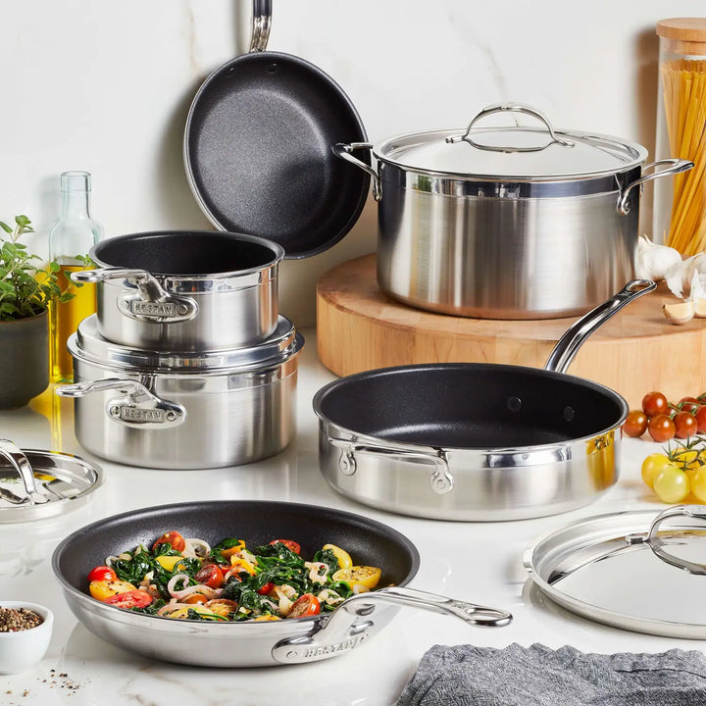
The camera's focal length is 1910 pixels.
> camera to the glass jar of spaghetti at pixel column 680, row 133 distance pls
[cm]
Approximately 225.9 cm.
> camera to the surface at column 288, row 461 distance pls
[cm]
Approximately 182.6 cm.
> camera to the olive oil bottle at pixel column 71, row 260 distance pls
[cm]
Approximately 199.3 cm.
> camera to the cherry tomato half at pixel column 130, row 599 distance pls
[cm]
Approximately 147.7 cm.
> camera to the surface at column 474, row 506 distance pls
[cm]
Approximately 165.3 cm.
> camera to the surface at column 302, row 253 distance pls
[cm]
Approximately 216.2 cm.
